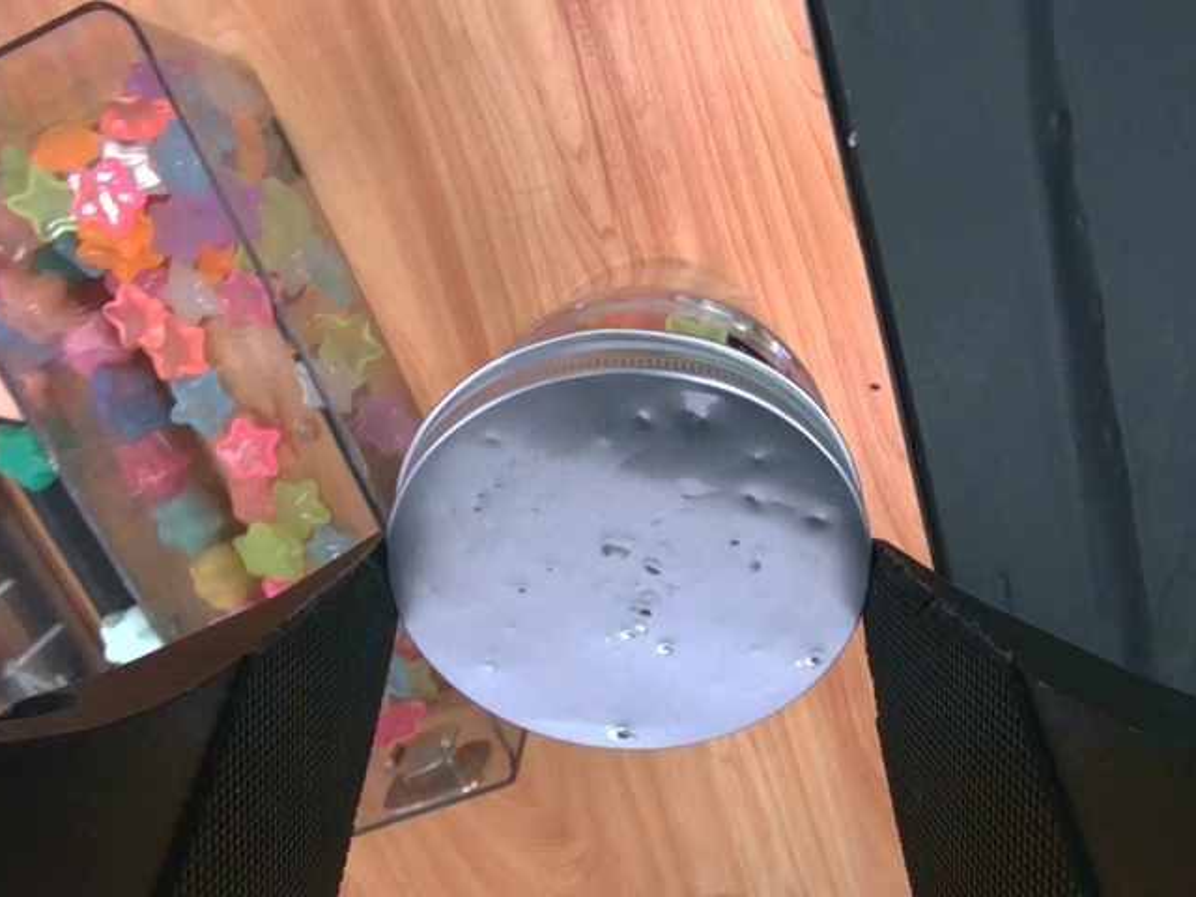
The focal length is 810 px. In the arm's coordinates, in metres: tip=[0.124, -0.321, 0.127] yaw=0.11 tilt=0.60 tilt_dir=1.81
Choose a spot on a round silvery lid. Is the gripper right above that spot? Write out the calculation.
Round silvery lid: at (626, 533)
Spot straight below the gripper: (631, 555)
Offset right in the image ≈ 0.001 m
Offset up in the image ≈ 0.013 m
Image right, in the arm's axes = (cos(yaw), sin(yaw)) = (cos(0.11), sin(0.11)) = (0.994, 0.110)
Image up, in the arm's axes = (-sin(yaw), cos(yaw)) = (-0.110, 0.994)
Move = offset right * image right + offset up * image up = 0.001 * (0.994, 0.110) + 0.013 * (-0.110, 0.994) = (0.000, 0.013) m
New position = tip + move = (0.124, -0.321) + (0.000, 0.013) = (0.124, -0.308) m
Length of the move = sqrt(0.000^2 + 0.013^2) = 0.013 m
Lined up (within 0.02 m)? 0.013 < 0.02, so yes
